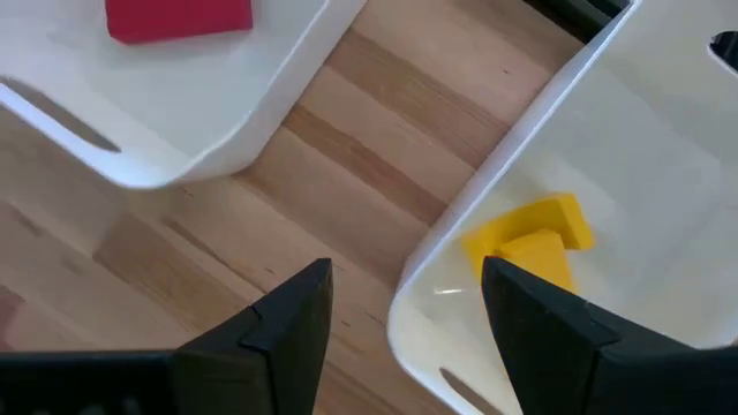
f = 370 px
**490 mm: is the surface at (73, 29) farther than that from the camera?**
No.

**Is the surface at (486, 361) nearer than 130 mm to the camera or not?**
No.

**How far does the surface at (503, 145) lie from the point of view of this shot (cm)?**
20.8 cm from the camera.

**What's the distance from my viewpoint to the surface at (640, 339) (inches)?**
It's 2.4 in away.

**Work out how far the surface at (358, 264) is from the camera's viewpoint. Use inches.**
The surface at (358, 264) sits about 8.9 in away.

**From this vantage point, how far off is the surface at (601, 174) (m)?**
Estimated at 0.221 m.

